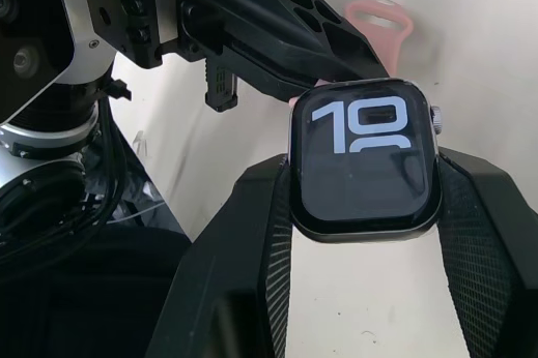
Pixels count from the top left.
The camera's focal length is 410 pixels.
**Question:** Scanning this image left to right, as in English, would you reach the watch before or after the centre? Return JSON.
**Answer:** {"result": "after"}

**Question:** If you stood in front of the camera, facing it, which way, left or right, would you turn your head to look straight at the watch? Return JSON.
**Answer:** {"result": "left"}

